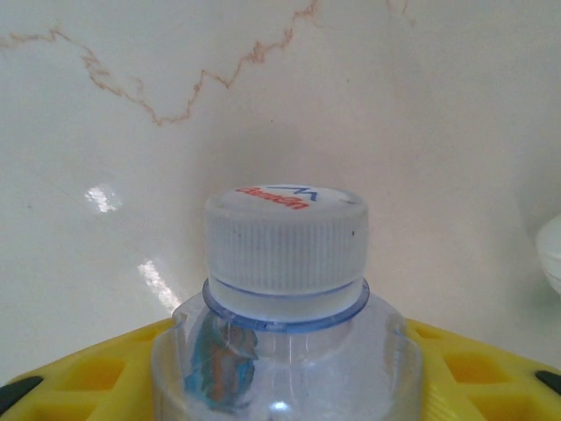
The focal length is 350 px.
**Distance between pixel <417, 17> and pixel <193, 290> please
(A) 5 in (B) 8 in**
(A)

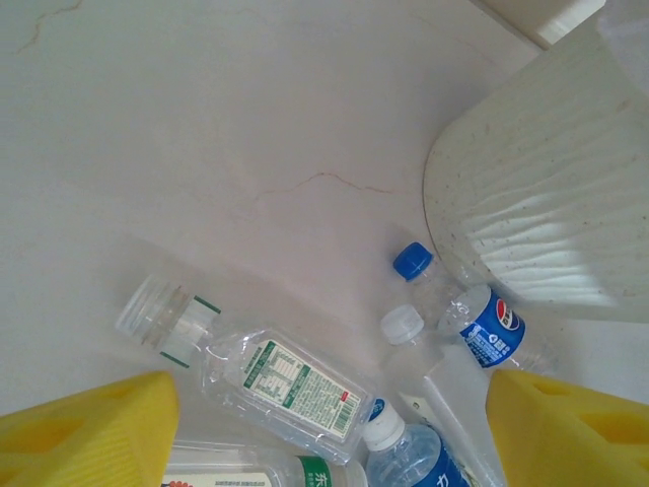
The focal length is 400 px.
**Distance between pixel <22, 275> and pixel <133, 319> please
(A) 3 in (B) 2 in (C) 6 in**
(A)

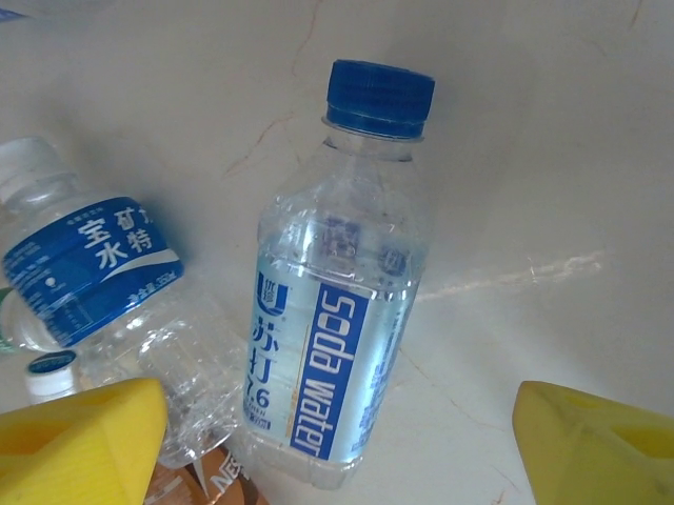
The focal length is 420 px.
**Distance between pixel <629, 303> and pixel <496, 336> please
(A) 3 in (B) 2 in (C) 5 in**
(B)

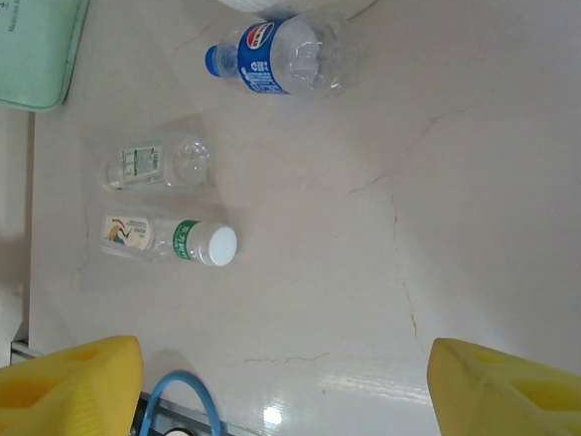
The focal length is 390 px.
**Distance between pixel <359, 259> and pixel <575, 417> please
(A) 6 in (B) 10 in**
(B)

